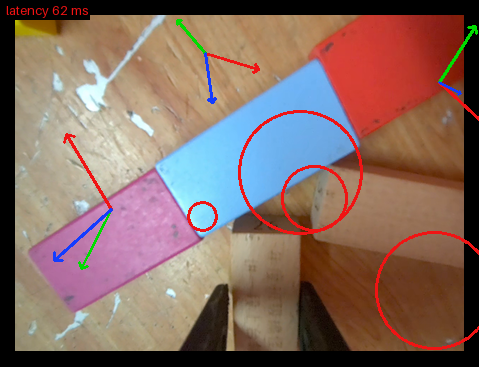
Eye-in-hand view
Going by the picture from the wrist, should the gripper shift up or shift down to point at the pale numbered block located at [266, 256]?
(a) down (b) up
(b)
